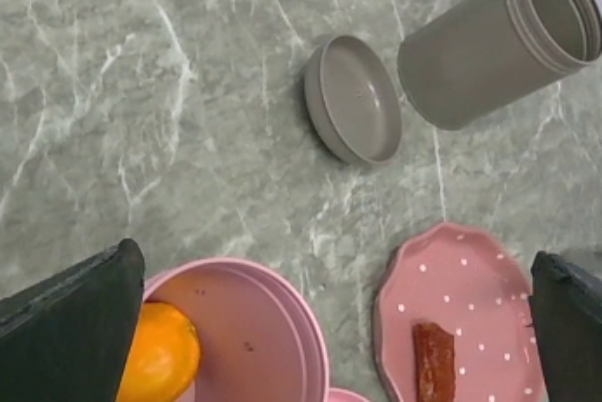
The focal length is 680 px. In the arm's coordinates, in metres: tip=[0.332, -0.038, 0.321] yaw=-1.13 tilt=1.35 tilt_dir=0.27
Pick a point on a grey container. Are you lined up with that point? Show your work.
Grey container: at (524, 32)
Where the gripper would land if lowered straight down: (26, 390)
Error right in the image ≈ 0.284 m
Error up in the image ≈ 0.283 m
Image right, in the arm's axes = (cos(yaw), sin(yaw)) = (cos(-1.13), sin(-1.13)) = (0.427, -0.904)
Image up, in the arm's axes = (-sin(yaw), cos(yaw)) = (0.904, 0.427)
Move = error right × image right + error up × image up = 0.284 × (0.427, -0.904) + 0.283 × (0.904, 0.427) = (0.377, -0.136) m
Target = tip + move = (0.332, -0.038) + (0.377, -0.136) = (0.709, -0.174) m
Length of the move = √(0.377² + (-0.136)²) = 0.401 m
Lined up (within 0.02 m)? 0.401 ≥ 0.02, so no
